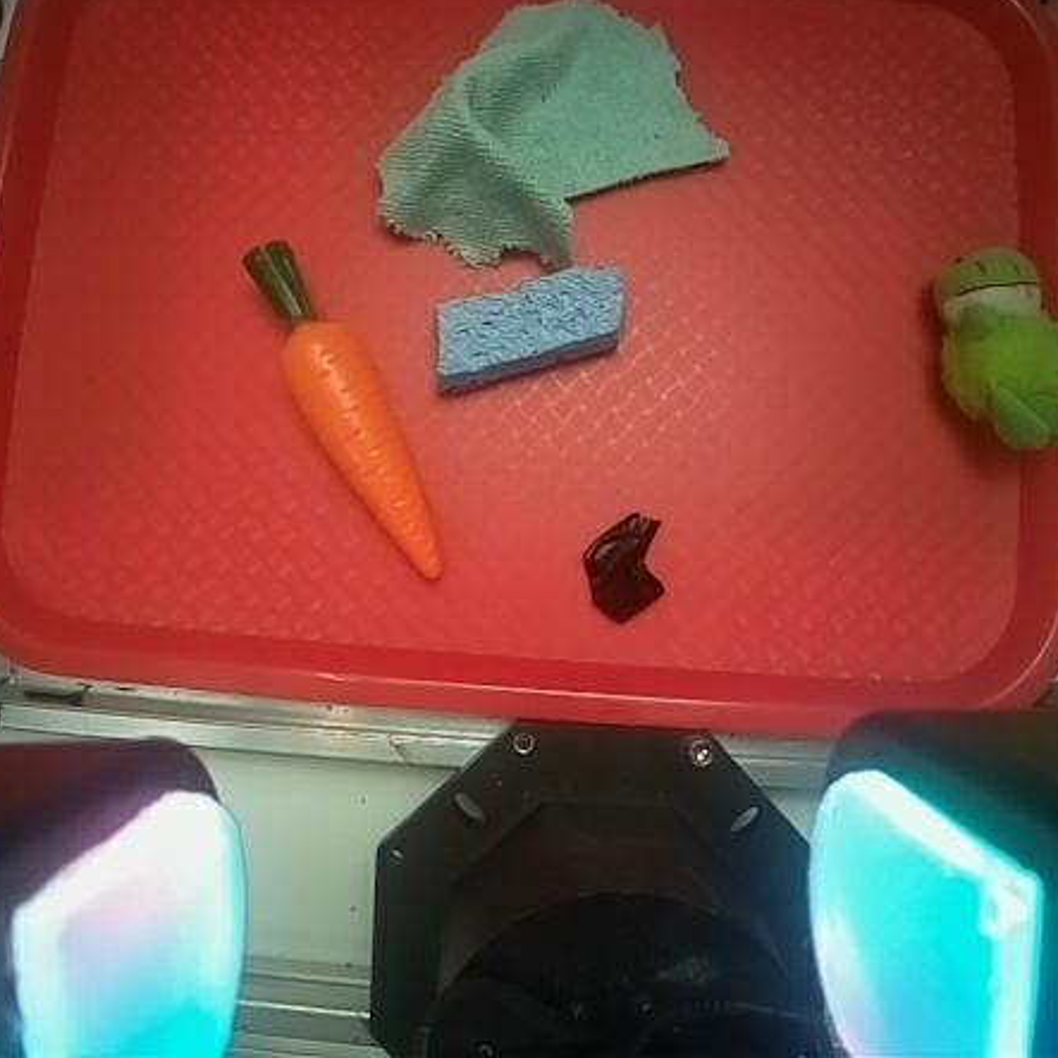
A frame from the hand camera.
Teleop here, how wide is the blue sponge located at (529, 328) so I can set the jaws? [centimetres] 2.9 centimetres
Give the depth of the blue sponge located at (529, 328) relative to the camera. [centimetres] 27.0 centimetres
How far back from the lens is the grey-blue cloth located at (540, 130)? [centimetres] 29.3 centimetres
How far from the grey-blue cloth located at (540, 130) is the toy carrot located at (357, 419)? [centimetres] 13.0 centimetres
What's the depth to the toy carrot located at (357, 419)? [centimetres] 27.3 centimetres
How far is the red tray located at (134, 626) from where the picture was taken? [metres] 0.282 metres
